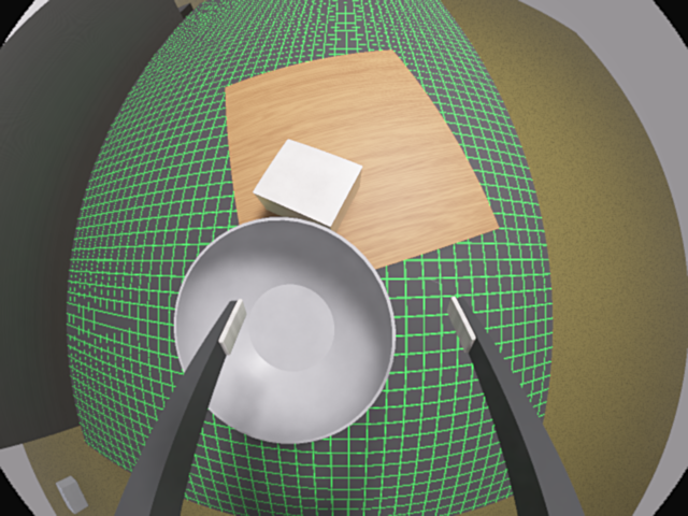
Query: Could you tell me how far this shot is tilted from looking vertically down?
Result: 11 deg
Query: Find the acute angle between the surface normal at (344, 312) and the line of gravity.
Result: 34 deg
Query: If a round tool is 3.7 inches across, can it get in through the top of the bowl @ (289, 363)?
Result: yes
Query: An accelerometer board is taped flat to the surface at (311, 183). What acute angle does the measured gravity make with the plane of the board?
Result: 90 deg
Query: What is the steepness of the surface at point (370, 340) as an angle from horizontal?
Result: 52 deg
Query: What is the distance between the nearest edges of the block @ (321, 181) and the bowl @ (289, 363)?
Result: 0.4 inches
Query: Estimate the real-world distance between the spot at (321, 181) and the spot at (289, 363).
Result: 6.5 inches
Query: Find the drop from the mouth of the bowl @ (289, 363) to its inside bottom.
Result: 2.3 inches
